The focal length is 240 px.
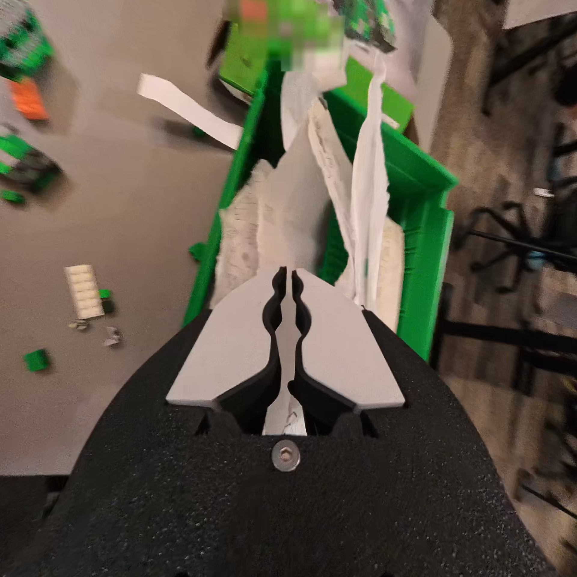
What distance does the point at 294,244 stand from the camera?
14.6cm

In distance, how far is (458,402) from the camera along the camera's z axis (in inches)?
2.52

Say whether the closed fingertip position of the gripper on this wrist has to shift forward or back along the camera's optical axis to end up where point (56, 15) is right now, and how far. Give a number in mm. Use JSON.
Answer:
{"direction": "forward", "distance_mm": 72}

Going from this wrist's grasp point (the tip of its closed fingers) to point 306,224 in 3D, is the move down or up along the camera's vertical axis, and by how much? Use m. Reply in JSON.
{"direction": "up", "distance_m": 0.029}

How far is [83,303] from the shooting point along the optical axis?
0.219m

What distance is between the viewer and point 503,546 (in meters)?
0.040

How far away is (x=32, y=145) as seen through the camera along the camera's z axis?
0.684ft

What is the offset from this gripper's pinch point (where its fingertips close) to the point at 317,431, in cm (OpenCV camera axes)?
(2.1, 11.3, 3.1)

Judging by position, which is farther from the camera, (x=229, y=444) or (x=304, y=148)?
(x=304, y=148)

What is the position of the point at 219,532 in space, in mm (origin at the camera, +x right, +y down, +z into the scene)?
(-11, 40, 40)

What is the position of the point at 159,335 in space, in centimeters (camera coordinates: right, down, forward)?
(-13.2, 4.9, 24.9)

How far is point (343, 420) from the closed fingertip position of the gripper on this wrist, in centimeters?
9.5

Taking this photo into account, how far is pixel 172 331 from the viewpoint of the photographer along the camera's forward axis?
0.831 feet

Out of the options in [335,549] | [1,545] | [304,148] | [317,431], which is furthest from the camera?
[1,545]

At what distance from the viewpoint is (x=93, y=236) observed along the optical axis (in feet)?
0.741

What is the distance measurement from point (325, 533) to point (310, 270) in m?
0.138

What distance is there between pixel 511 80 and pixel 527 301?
171.6 centimetres

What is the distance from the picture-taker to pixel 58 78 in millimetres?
216

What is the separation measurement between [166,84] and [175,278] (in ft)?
0.599

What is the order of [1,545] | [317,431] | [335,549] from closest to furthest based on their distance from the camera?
[335,549] < [317,431] < [1,545]

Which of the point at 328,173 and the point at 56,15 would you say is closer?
the point at 328,173

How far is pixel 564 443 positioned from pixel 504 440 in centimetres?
100.7

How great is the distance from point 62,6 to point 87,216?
0.613ft

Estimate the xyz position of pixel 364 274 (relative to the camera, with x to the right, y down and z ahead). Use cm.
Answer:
(4.8, -0.9, 15.3)

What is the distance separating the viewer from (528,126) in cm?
195.8

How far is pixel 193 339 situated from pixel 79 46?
0.320m

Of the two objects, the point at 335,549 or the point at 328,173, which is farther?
the point at 328,173
